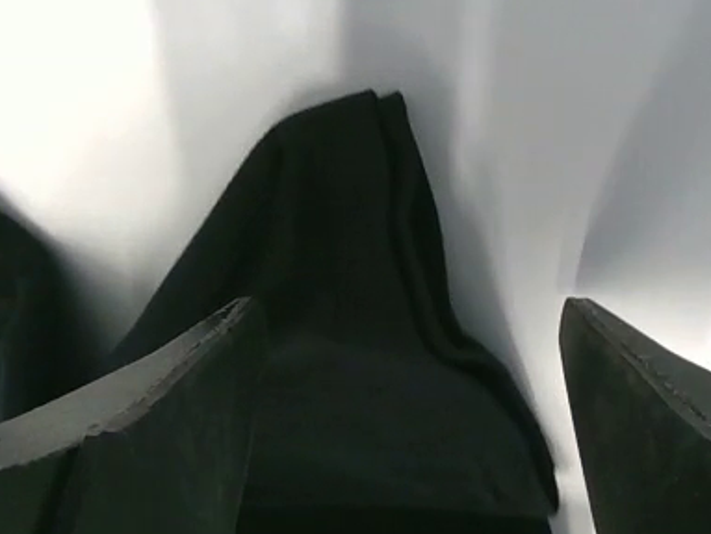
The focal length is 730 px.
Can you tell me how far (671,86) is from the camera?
0.14m

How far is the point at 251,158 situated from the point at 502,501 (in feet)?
0.38

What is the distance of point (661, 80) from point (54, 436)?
12.9 cm

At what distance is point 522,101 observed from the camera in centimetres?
15.5

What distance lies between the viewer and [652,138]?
150mm

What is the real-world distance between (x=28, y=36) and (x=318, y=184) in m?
0.09

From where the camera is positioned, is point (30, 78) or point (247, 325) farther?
point (30, 78)

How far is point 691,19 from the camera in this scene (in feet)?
0.44

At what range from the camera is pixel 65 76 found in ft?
0.61

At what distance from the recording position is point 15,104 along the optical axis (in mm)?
196

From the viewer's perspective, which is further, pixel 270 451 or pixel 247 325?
pixel 270 451

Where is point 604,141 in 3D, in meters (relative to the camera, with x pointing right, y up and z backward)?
(0.055, 0.028, -0.154)

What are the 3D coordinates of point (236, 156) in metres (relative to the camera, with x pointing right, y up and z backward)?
(-0.031, 0.029, -0.184)

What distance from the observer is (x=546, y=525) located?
20.2 cm

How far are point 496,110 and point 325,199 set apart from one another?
45mm

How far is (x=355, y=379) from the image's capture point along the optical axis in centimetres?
18.8

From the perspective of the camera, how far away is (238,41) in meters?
0.17

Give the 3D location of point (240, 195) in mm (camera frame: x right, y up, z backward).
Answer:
(-27, 17, -170)

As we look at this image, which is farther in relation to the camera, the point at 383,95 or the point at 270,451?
the point at 270,451

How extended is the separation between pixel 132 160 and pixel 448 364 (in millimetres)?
100

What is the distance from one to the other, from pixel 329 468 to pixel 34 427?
5.09 inches
